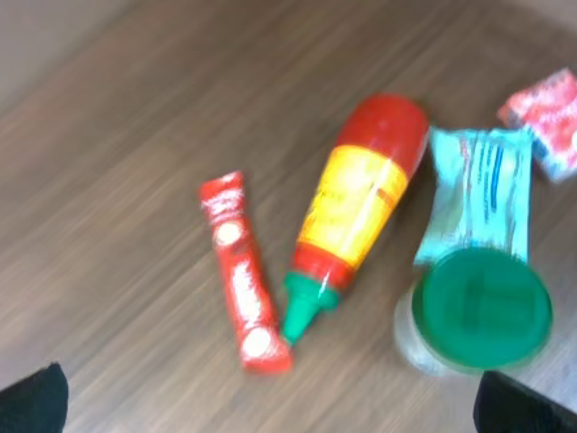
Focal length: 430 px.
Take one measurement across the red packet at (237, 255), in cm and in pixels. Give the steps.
Actual span ≈ 15.7 cm
Edge pixels: (217, 179), (270, 373)
Span in the image = √((270 - 217)² + (373 - 179)²) = 201 px
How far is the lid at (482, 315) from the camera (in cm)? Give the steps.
Actual span ≈ 5.8 cm
Edge pixels: (460, 364), (509, 257)
Span in the image = √((509 - 460)² + (364 - 257)²) = 118 px
Depth = focal length · actual span / span in the image = 430 · 5.8 / 118 = 21.1 cm
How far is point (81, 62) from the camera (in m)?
0.41
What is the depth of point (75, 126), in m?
0.39
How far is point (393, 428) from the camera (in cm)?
28.0
